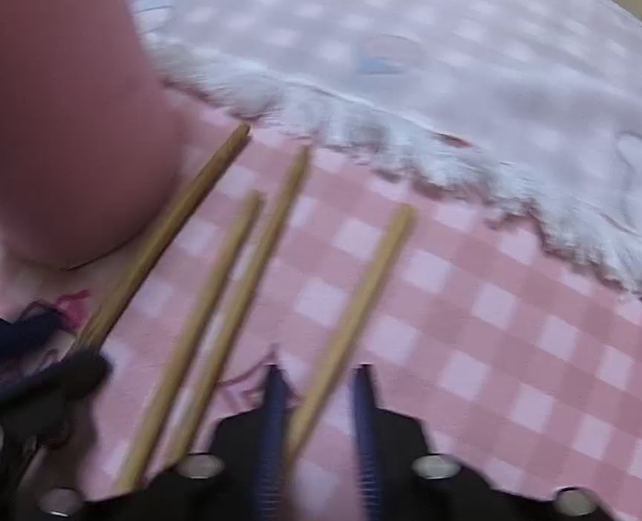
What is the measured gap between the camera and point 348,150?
0.159 m

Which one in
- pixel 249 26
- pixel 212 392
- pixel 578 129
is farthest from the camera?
pixel 249 26

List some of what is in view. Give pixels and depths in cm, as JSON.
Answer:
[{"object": "table", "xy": [575, 367], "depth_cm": 12.6}]

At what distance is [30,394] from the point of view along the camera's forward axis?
0.331ft

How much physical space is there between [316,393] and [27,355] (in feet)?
0.317

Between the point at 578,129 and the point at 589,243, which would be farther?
the point at 578,129

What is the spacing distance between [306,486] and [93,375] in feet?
0.230

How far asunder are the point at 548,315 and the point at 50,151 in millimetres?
153

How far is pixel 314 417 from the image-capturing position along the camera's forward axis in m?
0.124

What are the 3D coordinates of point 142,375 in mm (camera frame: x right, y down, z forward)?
(-54, 35, 129)

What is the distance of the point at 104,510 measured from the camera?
0.067 meters

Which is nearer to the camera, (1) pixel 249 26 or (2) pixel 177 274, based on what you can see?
(2) pixel 177 274

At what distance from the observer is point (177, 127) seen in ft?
0.525

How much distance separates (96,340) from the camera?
0.134 metres

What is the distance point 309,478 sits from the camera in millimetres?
117

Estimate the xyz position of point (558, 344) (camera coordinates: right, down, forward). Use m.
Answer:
(0.075, 0.026, 0.130)

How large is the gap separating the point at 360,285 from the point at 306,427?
0.046m

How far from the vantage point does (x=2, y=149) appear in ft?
0.300
